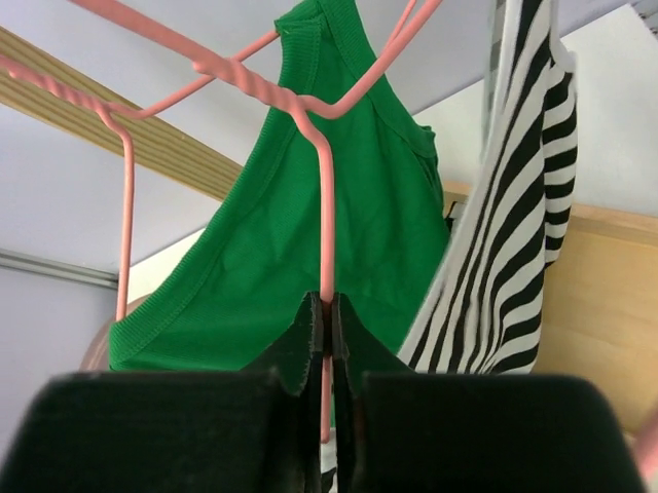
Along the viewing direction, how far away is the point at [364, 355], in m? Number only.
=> 0.088
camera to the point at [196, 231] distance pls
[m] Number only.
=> 0.886
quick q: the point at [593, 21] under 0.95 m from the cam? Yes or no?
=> Yes
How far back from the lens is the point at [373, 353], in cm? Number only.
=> 9.0
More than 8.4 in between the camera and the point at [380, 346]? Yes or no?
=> No
